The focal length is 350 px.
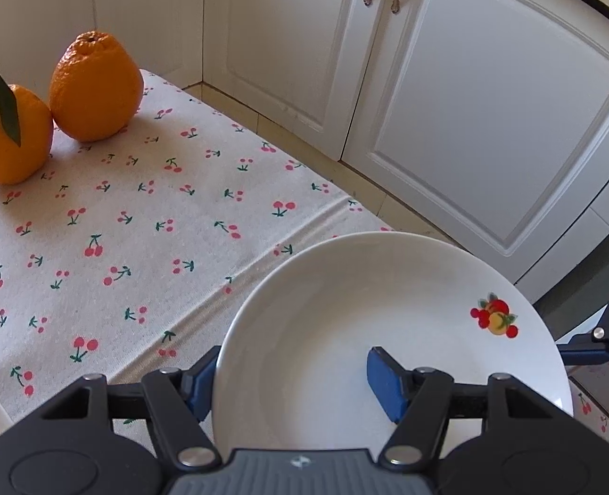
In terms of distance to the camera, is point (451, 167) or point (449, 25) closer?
point (449, 25)

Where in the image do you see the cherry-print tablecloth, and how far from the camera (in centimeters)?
[115,246], 19.2 centimeters

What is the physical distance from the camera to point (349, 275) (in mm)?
170

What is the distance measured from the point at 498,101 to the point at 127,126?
2.151 ft

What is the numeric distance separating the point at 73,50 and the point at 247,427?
27.7 cm

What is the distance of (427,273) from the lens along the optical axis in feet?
0.578

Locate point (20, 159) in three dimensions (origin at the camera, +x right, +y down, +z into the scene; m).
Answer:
(-0.207, -0.069, 0.189)

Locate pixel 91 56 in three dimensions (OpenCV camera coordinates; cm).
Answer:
(-15.4, -14.3, 19.5)

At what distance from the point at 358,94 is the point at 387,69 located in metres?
0.110

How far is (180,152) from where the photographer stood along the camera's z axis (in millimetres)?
253

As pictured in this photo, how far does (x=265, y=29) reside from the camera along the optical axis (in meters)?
0.854

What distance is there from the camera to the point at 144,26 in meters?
0.829

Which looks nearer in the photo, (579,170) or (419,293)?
(419,293)

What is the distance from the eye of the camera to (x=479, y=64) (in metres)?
0.564

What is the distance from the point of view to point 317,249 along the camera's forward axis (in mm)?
162

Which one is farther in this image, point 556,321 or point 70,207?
point 556,321

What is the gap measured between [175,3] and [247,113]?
46.4 cm

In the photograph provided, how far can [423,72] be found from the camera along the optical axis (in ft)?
2.166
